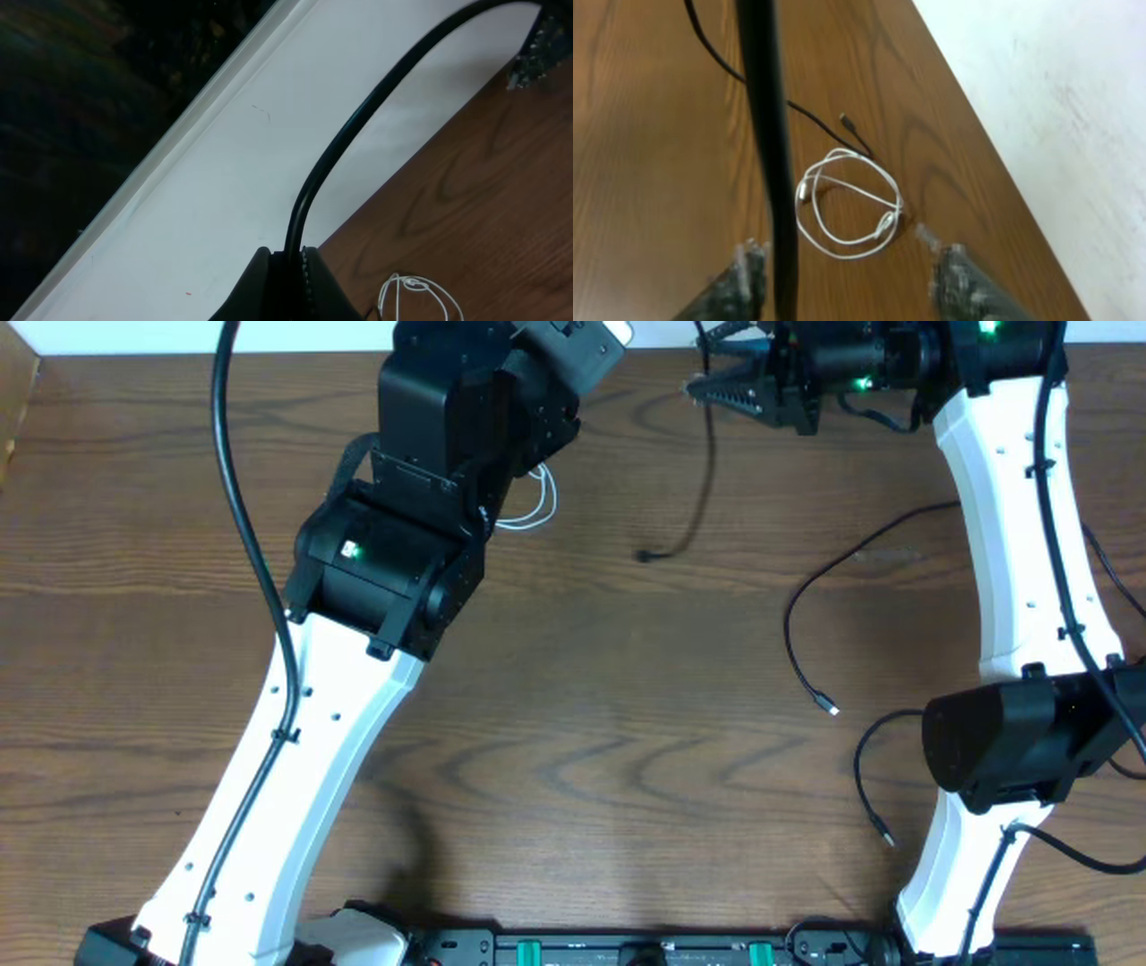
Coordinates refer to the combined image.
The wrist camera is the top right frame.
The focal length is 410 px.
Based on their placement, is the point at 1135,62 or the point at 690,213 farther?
the point at 690,213

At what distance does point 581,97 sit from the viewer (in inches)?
21.54

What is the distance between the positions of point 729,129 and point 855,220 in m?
0.212

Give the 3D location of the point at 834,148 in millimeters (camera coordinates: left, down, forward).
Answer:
(33, -16, 544)

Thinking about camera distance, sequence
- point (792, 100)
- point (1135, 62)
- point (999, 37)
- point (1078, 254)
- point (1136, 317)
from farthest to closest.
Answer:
1. point (792, 100)
2. point (999, 37)
3. point (1078, 254)
4. point (1136, 317)
5. point (1135, 62)

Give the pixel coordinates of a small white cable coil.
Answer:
[845,209]

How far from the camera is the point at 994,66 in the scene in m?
0.547

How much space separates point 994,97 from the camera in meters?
0.561

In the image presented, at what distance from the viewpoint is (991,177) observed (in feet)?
1.785

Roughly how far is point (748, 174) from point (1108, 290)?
1.329 ft

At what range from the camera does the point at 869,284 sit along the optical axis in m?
0.440

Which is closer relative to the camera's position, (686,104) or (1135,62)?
(1135,62)

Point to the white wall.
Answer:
[1099, 68]

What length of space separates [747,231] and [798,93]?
22.9cm

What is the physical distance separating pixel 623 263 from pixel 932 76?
0.493 m

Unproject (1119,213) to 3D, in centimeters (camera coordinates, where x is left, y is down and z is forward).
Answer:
(-24.0, 5.0, 39.2)

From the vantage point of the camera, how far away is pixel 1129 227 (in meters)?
0.383

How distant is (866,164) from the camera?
1.751 ft

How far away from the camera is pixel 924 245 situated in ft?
1.555
